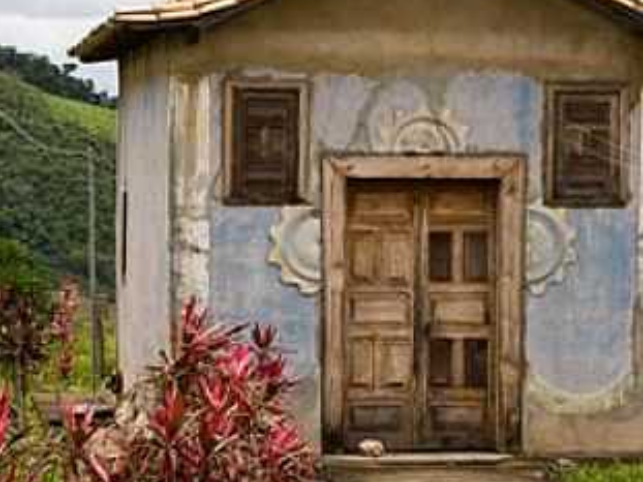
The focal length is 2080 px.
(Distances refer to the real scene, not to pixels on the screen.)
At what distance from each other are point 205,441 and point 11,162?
117ft

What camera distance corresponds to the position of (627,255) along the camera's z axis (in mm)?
15009

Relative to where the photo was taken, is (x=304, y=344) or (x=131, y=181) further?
(x=131, y=181)

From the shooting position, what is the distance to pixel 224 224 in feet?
47.6

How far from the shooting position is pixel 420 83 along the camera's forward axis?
1471 centimetres

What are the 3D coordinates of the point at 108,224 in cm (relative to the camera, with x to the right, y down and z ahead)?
(-410, -32, 3992)

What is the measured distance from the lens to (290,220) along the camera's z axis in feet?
47.8

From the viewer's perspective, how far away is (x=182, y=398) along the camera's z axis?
26.7 feet

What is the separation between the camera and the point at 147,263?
16.1 metres

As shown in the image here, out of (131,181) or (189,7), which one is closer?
(189,7)

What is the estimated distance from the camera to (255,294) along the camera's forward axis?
14552mm

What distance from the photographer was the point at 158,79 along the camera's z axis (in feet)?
49.9

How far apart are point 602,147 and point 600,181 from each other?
24 centimetres

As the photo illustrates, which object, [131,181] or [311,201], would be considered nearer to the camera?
[311,201]

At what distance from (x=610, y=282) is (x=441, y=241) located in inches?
49.2

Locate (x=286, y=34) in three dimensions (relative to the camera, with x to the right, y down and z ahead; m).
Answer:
(-0.25, -1.44, 14.53)

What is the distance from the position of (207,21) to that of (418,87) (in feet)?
5.37

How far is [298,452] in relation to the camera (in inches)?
334

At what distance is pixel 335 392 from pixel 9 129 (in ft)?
103

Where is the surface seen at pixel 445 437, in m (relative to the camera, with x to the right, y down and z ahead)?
(0.89, 1.42, 15.02)

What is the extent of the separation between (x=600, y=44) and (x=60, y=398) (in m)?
5.61
